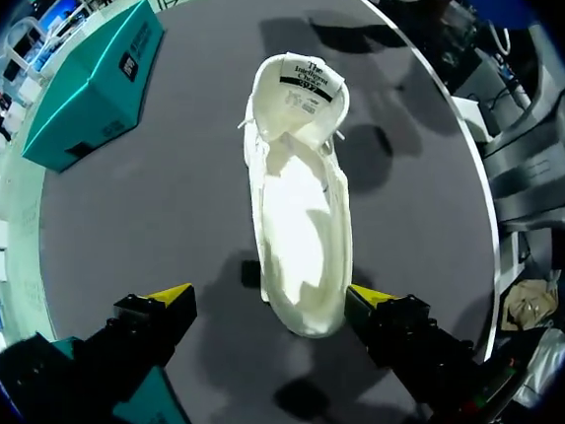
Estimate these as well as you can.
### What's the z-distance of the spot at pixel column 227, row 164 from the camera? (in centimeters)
26.7 cm

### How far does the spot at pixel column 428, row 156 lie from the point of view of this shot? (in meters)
0.266 m

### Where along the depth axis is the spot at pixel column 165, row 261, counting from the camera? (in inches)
9.7 in

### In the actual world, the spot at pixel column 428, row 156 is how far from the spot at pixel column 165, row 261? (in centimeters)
42.3 cm

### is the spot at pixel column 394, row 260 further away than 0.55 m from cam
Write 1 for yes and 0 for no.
0

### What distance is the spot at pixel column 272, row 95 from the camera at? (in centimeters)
12.5 cm

